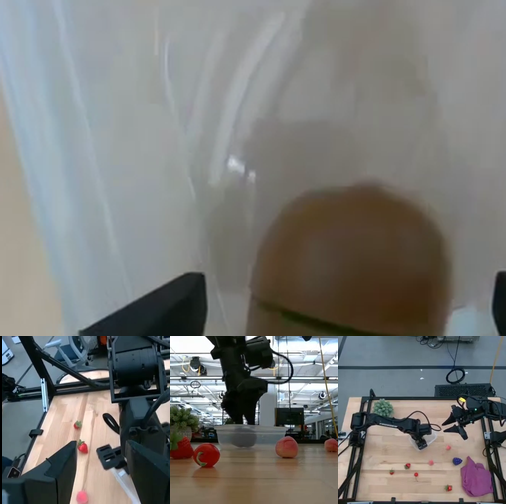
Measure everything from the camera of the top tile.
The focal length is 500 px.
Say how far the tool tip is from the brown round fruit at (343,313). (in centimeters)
0.4 cm

